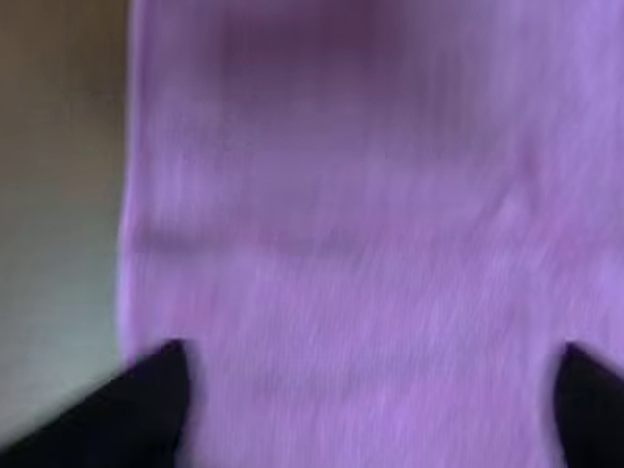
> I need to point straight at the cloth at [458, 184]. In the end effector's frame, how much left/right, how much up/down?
1.5in to the right, then 0.8in down
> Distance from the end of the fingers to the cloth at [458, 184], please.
Approx. 5.0in
